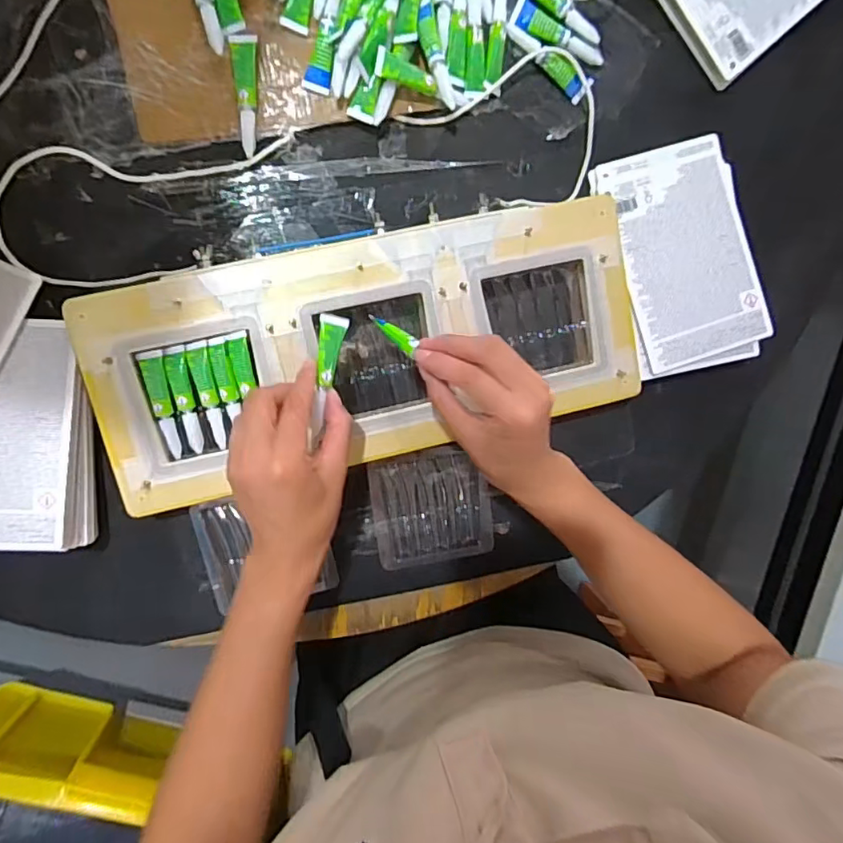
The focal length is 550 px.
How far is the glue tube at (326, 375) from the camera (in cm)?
38.2
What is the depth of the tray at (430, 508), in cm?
48.7
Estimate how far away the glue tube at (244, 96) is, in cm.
41.3
